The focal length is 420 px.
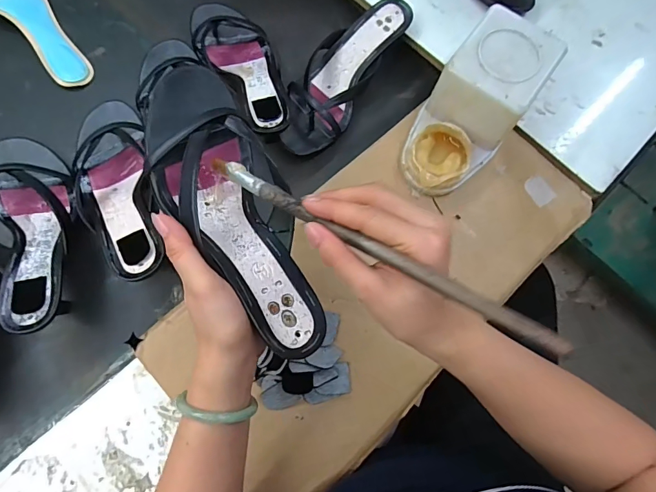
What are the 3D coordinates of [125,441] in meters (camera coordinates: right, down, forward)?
(-0.198, 0.191, 0.404)

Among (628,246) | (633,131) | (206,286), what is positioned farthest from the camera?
(628,246)

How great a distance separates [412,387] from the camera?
0.445 metres

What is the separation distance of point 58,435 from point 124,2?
0.577 m

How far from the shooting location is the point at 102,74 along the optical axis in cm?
56.5

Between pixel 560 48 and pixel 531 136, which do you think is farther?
pixel 531 136

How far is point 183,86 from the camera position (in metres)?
0.353

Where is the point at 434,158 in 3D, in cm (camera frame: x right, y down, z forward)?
(12.7, -10.5, 50.1)

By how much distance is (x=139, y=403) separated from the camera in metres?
0.414

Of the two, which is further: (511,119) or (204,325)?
(511,119)

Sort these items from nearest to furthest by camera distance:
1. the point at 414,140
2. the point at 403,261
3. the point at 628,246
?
the point at 403,261, the point at 414,140, the point at 628,246

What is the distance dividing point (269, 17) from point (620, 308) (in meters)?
1.260

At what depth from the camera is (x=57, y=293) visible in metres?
0.412

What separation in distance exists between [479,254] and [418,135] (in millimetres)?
158

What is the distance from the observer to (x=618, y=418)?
320 millimetres

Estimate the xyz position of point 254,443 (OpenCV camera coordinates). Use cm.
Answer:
(-7.3, 19.6, 41.3)

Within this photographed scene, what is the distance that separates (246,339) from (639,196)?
4.338ft

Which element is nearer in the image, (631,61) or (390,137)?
(390,137)

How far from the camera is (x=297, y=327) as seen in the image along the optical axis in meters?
0.317

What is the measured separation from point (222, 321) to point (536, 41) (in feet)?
1.417

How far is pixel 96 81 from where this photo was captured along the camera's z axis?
1.840 ft

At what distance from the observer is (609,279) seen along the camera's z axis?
1214 mm

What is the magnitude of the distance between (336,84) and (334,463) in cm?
46.0
